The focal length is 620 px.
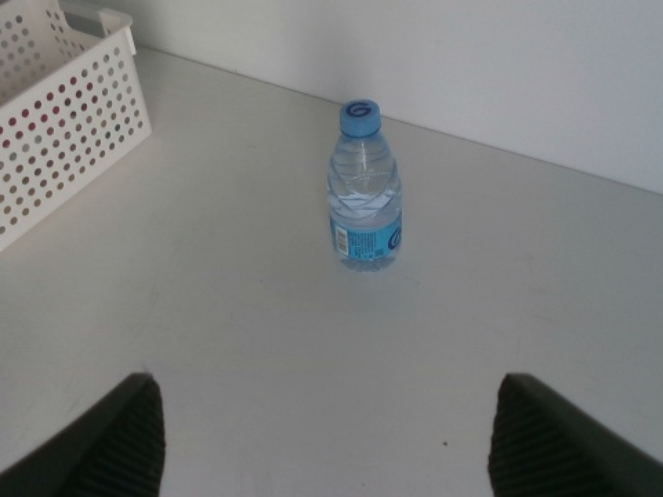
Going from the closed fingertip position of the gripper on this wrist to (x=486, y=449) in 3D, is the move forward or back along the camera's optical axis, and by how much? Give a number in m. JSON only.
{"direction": "forward", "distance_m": 0.353}

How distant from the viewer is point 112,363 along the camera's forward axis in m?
0.544

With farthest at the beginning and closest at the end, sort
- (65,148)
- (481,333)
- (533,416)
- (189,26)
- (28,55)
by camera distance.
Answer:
(189,26) > (28,55) > (65,148) > (481,333) > (533,416)

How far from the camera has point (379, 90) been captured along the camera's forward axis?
739 mm

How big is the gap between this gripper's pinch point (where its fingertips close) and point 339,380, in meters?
0.408

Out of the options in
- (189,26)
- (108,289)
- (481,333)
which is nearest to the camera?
(481,333)

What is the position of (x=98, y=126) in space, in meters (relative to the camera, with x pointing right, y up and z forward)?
(-0.257, 0.135, 0.679)

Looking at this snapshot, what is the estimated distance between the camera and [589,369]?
0.509 meters

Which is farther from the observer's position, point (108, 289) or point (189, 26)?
point (189, 26)

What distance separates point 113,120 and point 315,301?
325mm

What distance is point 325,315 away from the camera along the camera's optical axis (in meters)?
0.565

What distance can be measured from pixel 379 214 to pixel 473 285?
0.381ft

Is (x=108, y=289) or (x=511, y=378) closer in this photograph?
(x=511, y=378)

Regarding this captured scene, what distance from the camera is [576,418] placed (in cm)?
9.9

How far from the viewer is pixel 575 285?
0.567 meters

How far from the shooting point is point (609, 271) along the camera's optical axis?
0.573m

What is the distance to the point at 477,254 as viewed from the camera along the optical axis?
60.0 centimetres

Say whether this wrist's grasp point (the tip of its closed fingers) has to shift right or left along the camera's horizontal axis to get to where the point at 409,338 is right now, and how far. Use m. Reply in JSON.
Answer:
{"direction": "right", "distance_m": 0.067}

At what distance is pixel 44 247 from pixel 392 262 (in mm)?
366

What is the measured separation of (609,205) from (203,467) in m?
0.450

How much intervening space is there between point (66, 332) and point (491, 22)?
0.495 meters

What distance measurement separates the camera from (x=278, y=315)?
56.8cm

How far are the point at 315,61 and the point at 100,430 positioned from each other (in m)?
0.714

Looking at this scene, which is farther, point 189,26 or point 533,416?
point 189,26

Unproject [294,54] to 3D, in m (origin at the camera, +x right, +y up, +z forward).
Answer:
(-0.045, 0.239, 0.768)

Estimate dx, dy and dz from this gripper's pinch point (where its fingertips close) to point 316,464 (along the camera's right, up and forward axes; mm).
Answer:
(-11, -132, 354)

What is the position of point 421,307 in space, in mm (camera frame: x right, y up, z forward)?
(80, -52, 563)
